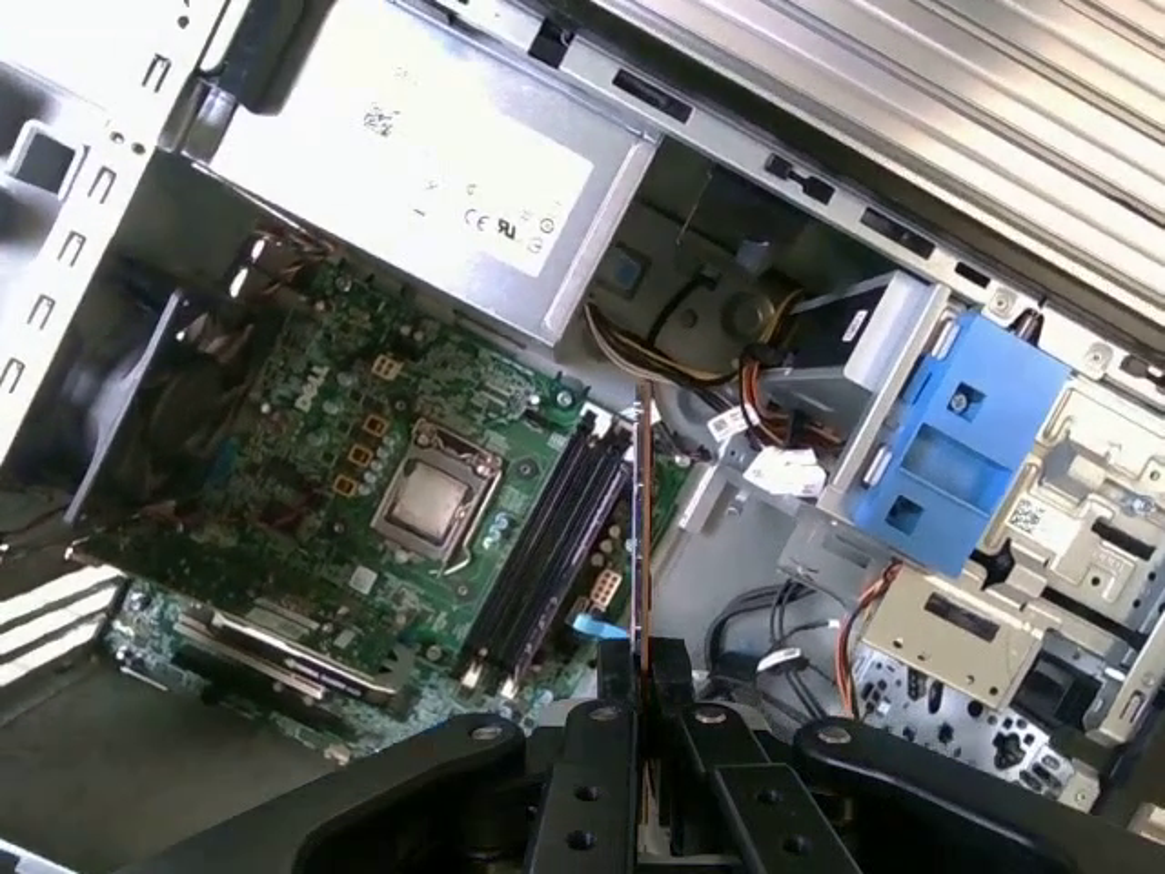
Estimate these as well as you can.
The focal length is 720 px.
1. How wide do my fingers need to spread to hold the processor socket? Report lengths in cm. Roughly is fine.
5
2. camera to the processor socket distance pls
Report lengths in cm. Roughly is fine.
39
